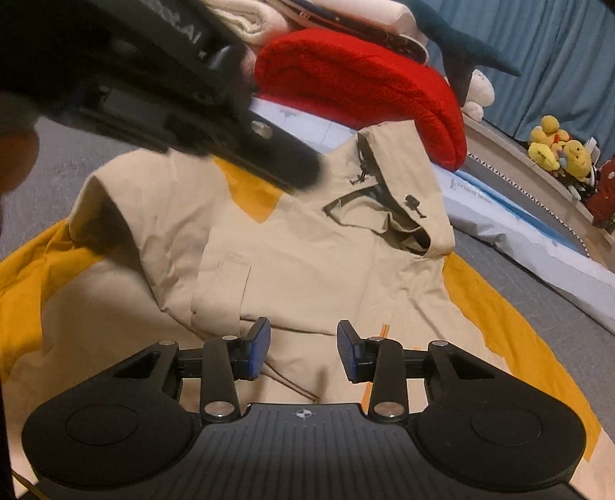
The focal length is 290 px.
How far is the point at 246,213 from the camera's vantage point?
338mm

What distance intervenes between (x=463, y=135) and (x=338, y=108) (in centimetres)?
32.1

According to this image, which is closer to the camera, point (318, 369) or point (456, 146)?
point (318, 369)

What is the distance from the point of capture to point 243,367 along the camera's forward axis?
3.61 inches

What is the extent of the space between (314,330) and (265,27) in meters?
0.807

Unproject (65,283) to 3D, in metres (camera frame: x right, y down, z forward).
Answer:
(-0.245, 0.025, 0.217)

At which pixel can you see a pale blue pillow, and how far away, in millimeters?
[518,226], 559 millimeters

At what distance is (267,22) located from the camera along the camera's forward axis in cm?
59.6

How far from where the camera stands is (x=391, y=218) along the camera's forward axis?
0.393 meters

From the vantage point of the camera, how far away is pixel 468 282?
37.2cm

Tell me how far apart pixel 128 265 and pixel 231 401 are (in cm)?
25.1

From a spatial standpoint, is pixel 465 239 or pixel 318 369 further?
pixel 465 239

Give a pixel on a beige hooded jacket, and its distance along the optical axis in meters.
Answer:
(292, 269), 0.303 meters

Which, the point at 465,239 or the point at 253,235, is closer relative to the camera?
the point at 253,235

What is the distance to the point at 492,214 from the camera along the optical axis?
536 millimetres

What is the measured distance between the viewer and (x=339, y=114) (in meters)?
0.640

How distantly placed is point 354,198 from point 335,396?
0.286 m

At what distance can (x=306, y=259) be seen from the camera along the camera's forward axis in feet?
1.041

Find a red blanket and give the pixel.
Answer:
(365,89)

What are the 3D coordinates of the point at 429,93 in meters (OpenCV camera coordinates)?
(0.283, -0.374, 0.525)
